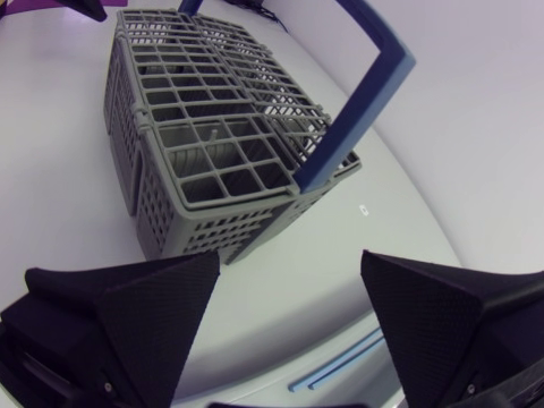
### If you stretched a string from the spot at pixel (383, 121) straight to the spot at pixel (299, 49), how long would it be? Round it. Reply in plain English.
As the crow flies, the spot at pixel (383, 121) to the spot at pixel (299, 49) is 36 centimeters.

### camera to the spot at pixel (325, 226) distance pls
Round it. Reply in plain English.
Along the camera's viewing axis, the spot at pixel (325, 226) is 31 centimeters out.

### Measure the spot at pixel (325, 226) to the spot at pixel (302, 260), straight line. Round it. Reply in plain English.
The direct distance between the spot at pixel (325, 226) and the spot at pixel (302, 260) works out to 7 centimeters.

